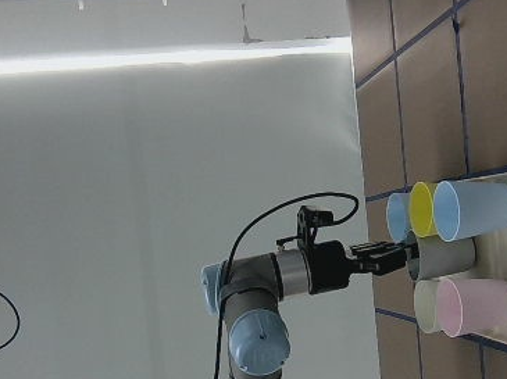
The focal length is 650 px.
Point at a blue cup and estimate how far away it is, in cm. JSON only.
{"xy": [468, 208], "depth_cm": 78.8}
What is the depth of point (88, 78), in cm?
252.6
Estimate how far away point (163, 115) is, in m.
2.573
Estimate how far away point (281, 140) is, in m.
2.640
